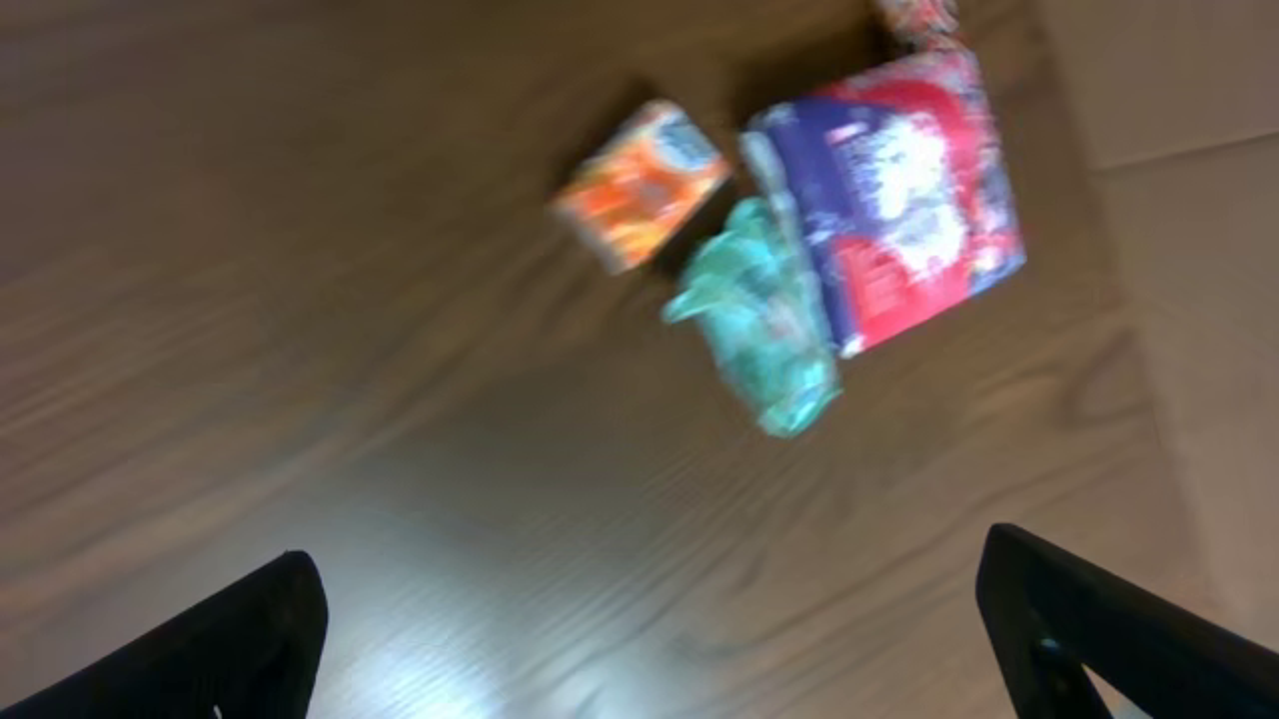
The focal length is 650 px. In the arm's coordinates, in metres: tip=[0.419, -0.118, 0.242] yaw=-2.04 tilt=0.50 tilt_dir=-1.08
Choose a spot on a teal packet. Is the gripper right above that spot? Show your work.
Teal packet: at (748, 292)
Where the gripper would land: (490, 410)
Offset right in the image ≈ 0.128 m
Offset up in the image ≈ 0.062 m
Image right, in the arm's axes = (cos(yaw), sin(yaw)) = (cos(-2.04), sin(-2.04)) = (-0.452, -0.892)
Image up, in the arm's axes = (-sin(yaw), cos(yaw)) = (0.892, -0.452)
Move = offset right · image right + offset up · image up = 0.128 · (-0.452, -0.892) + 0.062 · (0.892, -0.452) = (-0.003, -0.142) m
New position = tip + move = (0.419, -0.118) + (-0.003, -0.142) = (0.416, -0.260) m
Distance to move = √((-0.003)² + (-0.142)²) = 0.142 m
Lined up (within 0.02 m)? 0.142 ≥ 0.02, so no
